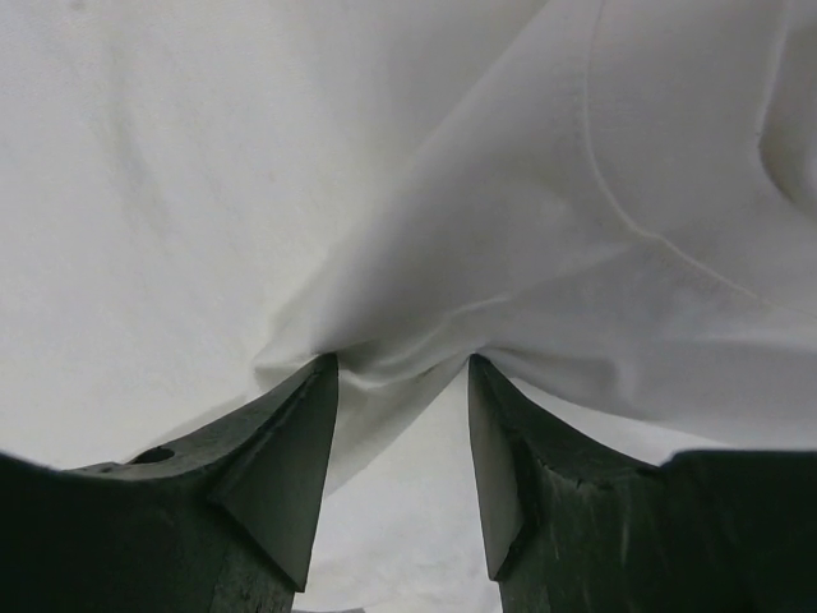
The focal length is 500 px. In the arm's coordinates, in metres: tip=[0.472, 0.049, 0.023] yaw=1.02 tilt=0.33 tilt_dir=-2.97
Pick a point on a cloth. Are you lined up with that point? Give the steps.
Cloth: at (563, 190)
Going straight down, the gripper lands at: (403, 360)
Error right in the picture ~ 0.039 m
Error up in the picture ~ 0.055 m
Picture right, in the arm's axes = (cos(yaw), sin(yaw)) = (cos(1.02), sin(1.02)) = (0.523, 0.852)
Picture up, in the arm's axes = (-sin(yaw), cos(yaw)) = (-0.852, 0.523)
Move = error right * picture right + error up * picture up = 0.039 * (0.523, 0.852) + 0.055 * (-0.852, 0.523) = (-0.026, 0.062) m
New position = tip + move = (0.472, 0.049) + (-0.026, 0.062) = (0.446, 0.111) m
Length of the move = sqrt((-0.026)**2 + 0.062**2) = 0.067 m
Lined up (within 0.02 m)? 0.067 >= 0.02, so no
